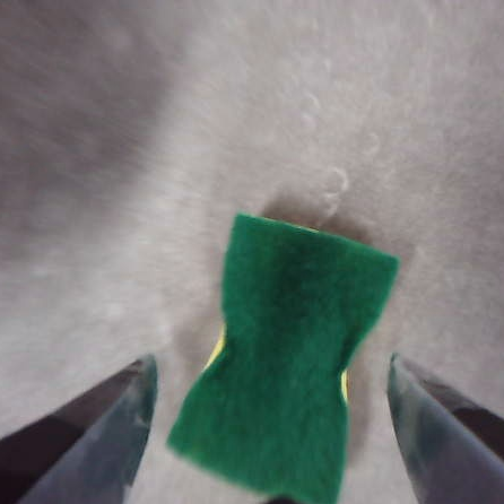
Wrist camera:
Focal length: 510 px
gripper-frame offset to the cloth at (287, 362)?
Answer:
0.6 cm to the right, 3.4 cm down, 5.8 cm forward
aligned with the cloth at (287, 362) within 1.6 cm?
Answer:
no
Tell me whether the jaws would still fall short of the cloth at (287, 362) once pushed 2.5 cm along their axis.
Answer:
yes
